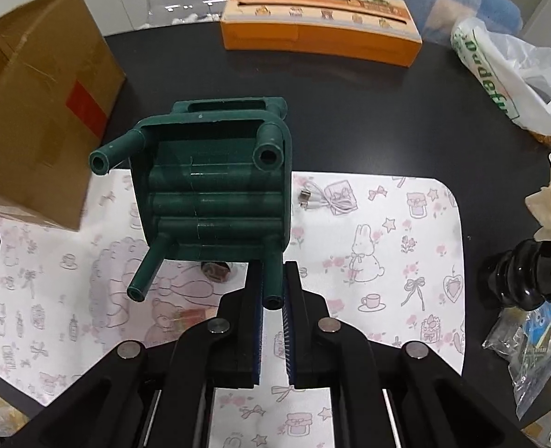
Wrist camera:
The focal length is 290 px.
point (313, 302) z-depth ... 9.7 cm.
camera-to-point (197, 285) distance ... 34.1 cm.
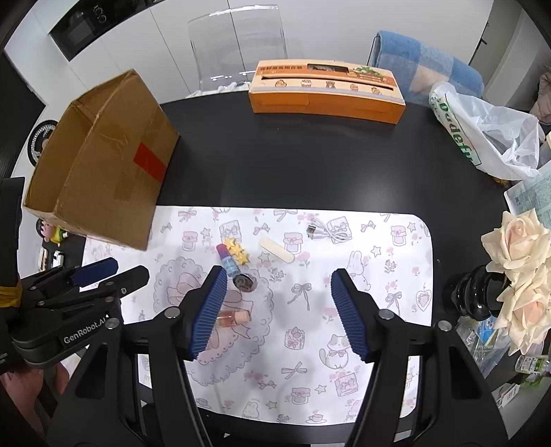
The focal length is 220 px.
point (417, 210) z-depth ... 35.0 cm.
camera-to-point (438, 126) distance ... 40.6 cm.
